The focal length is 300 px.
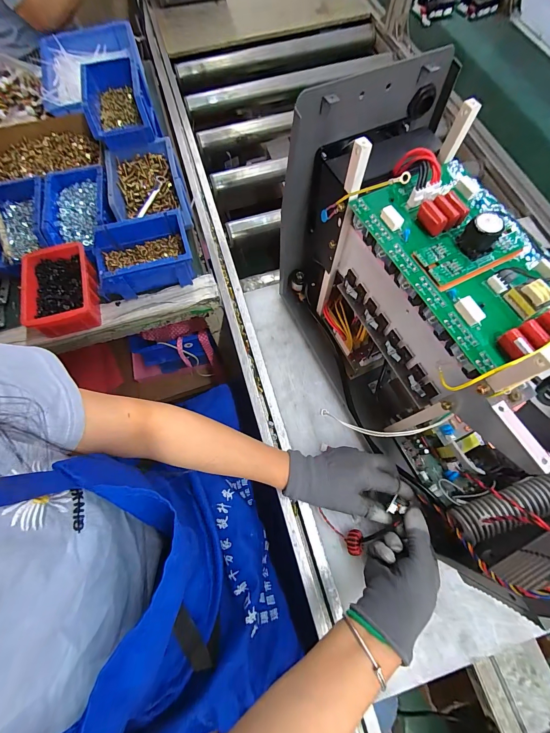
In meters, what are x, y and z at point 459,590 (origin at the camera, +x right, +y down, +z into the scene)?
(0.238, 0.289, 0.391)

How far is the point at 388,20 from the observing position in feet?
2.62

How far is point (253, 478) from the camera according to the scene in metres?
0.39

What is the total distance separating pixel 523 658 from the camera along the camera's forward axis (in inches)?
21.42

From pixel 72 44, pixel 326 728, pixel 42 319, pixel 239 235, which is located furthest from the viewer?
pixel 72 44

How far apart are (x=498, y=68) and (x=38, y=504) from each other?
1.29 m

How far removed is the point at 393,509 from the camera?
14.71 inches

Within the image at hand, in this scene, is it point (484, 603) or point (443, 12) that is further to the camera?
point (443, 12)

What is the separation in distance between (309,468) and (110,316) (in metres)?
0.41

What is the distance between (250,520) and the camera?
49.9 cm

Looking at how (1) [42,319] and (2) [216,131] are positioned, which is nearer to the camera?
(1) [42,319]

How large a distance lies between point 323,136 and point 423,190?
4.78 inches

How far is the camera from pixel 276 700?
0.907 ft

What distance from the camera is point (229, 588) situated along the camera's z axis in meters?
0.46

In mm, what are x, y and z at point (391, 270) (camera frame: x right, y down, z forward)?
(113, -94, 295)

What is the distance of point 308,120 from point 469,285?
216mm

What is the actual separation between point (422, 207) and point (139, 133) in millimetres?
534

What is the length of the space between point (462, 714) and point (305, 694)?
2.451 feet

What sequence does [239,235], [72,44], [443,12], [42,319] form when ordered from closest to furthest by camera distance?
[42,319], [239,235], [72,44], [443,12]

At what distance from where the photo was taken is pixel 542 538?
0.32m

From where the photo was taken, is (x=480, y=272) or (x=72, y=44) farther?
(x=72, y=44)

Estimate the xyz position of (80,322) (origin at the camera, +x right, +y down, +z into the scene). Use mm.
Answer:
(-310, -70, 484)

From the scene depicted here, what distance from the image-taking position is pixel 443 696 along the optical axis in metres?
0.71
